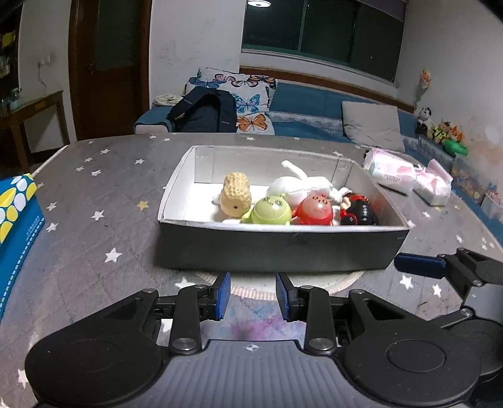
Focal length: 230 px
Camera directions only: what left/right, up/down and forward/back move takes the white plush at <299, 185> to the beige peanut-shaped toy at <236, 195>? 0.086 m left; 0.019 m down; 0.042 m back
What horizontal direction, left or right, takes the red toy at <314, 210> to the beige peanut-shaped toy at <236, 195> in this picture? Left
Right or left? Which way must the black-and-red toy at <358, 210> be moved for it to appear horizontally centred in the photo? Left
